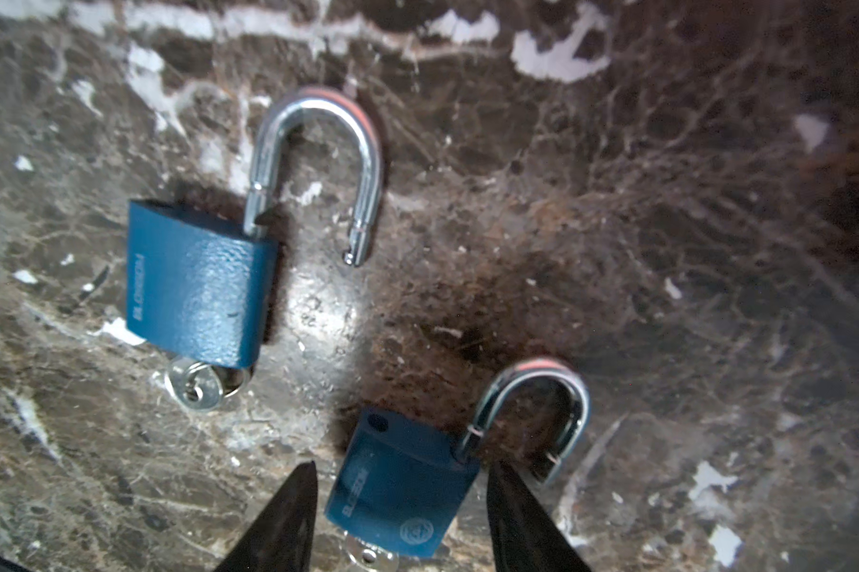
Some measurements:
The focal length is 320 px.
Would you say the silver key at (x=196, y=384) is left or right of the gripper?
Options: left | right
left
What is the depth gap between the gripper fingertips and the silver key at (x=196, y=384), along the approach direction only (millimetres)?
14 millimetres
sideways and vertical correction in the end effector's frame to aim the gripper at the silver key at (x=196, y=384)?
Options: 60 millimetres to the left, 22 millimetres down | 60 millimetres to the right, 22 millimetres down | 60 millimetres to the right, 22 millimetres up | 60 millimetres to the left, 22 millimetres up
60 millimetres to the left, 22 millimetres up
